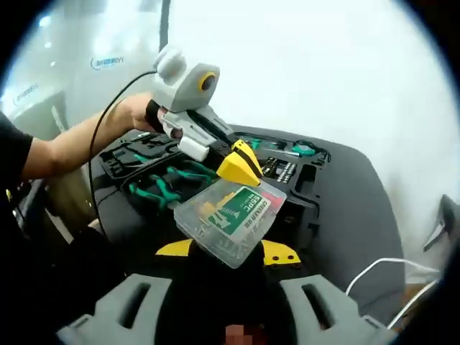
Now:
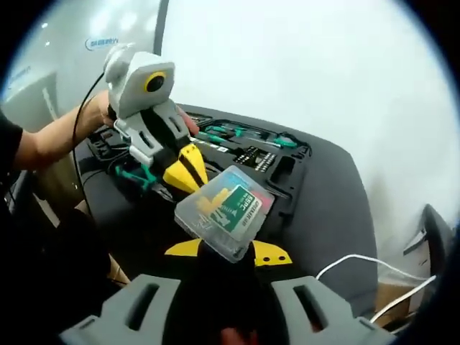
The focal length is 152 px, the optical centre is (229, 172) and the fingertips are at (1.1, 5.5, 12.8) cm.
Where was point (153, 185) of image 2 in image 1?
[170, 202]
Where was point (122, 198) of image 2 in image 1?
[137, 216]
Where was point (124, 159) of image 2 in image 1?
[138, 177]
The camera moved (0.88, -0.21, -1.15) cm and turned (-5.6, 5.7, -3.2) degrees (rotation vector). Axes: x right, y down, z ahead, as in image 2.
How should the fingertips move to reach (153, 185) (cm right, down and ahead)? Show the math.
Match in image 1: (170, 202)
Lens distortion: small
With the camera's turn undone = (170, 202) rotated by (5.6, -5.7, 3.2) degrees = (152, 184)
Shift in x = 152 − 153 = -1 px, too small to triangulate
Depth by eye ≈ 18.9 cm
Right of the camera ≈ -10.4 cm
Down from the camera ≈ 1.8 cm
Offset = (right, down, depth) − fingertips = (-10.4, 1.8, 18.9) − (1.1, 5.5, 12.8) = (-11.5, -3.7, 6.1) cm
Between the fingers? no
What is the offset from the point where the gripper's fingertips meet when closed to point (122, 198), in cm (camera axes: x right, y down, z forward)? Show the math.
Match in image 1: (137, 216)
Lens distortion: too large to triangulate
Depth by eye ≈ 16.5 cm
Right of the camera ≈ -14.3 cm
Down from the camera ≈ 3.6 cm
Offset = (right, down, depth) − fingertips = (-14.3, 3.6, 16.5) − (1.1, 5.5, 12.8) = (-15.4, -1.9, 3.7) cm
Between the fingers? no
